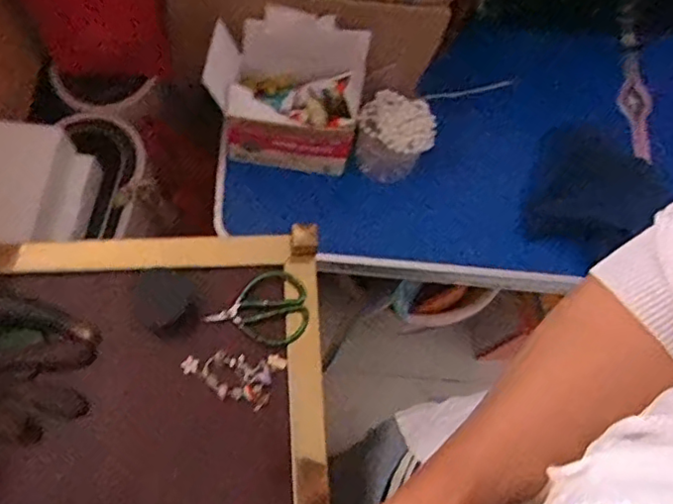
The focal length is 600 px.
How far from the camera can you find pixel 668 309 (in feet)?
1.01

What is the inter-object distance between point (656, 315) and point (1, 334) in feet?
1.57

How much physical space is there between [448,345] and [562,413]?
3.309 feet

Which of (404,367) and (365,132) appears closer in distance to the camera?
(365,132)

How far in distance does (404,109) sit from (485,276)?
0.25 metres

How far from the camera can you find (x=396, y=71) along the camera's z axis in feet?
2.64

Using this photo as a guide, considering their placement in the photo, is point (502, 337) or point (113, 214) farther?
point (502, 337)

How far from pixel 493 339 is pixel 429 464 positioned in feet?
3.31

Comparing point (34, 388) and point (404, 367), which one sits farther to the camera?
point (404, 367)

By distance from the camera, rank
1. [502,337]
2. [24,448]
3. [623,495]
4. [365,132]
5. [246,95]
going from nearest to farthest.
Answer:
[623,495] → [24,448] → [246,95] → [365,132] → [502,337]

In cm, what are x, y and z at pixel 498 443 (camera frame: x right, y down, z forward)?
(8.2, 9.8, 31.7)

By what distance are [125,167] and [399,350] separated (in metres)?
0.73

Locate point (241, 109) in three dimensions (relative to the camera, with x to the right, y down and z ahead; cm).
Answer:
(-11.8, -17.6, 73.2)

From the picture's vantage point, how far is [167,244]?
54.6 cm

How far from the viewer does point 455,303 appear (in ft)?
3.35

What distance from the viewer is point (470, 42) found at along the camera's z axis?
994mm

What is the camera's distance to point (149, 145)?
95.0 cm

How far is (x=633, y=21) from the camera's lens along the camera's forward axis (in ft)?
3.21

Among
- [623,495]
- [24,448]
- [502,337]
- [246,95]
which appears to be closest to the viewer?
[623,495]

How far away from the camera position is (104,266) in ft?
1.73

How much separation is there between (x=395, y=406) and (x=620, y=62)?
0.81 meters

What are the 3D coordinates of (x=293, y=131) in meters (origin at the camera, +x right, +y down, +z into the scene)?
(-0.055, -0.155, 0.765)

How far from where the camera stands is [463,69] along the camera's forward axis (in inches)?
40.10
